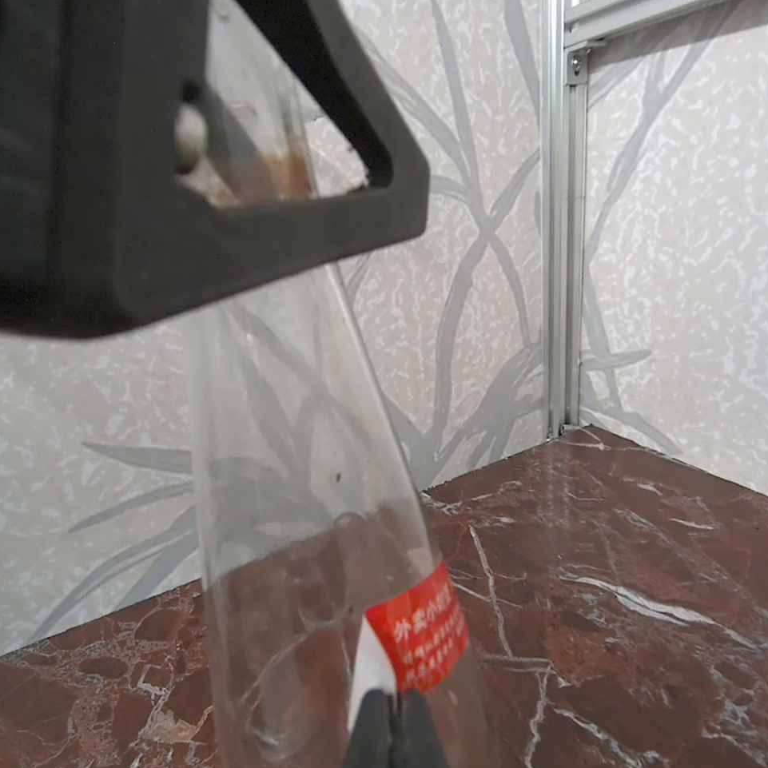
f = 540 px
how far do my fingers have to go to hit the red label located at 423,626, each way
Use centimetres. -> Right 0.5 centimetres / up 1.1 centimetres / forward 0.8 centimetres
